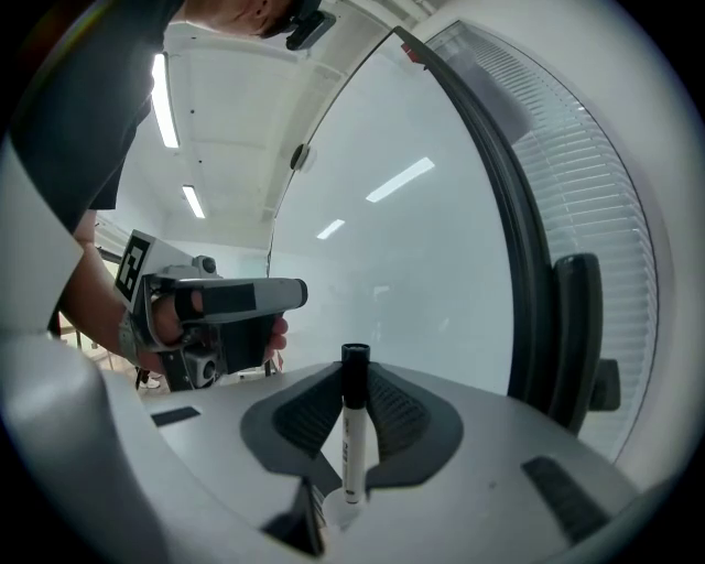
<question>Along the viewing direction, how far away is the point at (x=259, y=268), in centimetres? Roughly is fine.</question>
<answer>around 398 centimetres</answer>
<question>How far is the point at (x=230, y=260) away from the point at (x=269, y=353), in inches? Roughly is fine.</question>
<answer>around 181 inches</answer>
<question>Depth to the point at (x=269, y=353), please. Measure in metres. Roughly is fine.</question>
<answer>around 0.14 metres</answer>
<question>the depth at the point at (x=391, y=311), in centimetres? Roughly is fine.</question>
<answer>around 15 centimetres</answer>
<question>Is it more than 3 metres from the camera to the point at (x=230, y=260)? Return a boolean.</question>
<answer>true</answer>
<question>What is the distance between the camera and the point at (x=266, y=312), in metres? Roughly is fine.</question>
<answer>around 0.11 metres</answer>
